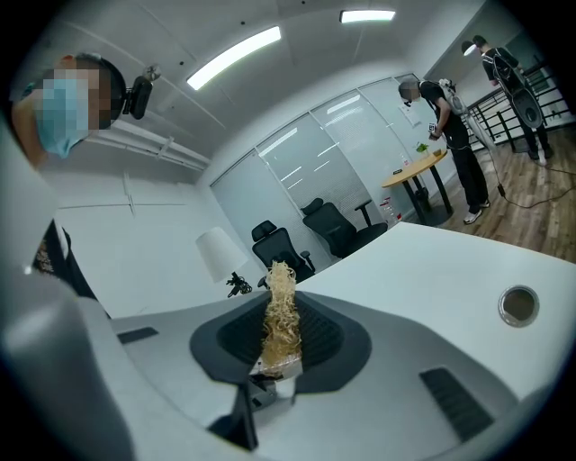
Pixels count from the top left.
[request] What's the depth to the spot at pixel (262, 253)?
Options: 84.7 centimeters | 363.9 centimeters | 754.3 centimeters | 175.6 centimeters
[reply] 175.6 centimeters
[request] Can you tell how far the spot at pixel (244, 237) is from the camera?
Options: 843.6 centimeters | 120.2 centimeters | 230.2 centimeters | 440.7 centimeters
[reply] 230.2 centimeters
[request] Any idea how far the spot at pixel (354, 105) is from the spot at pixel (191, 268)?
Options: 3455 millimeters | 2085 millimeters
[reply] 3455 millimeters
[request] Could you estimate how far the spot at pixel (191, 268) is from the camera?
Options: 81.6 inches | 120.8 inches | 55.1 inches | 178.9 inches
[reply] 55.1 inches
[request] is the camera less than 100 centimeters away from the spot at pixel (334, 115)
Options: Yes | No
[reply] No
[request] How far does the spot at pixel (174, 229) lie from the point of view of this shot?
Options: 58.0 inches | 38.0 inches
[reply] 58.0 inches
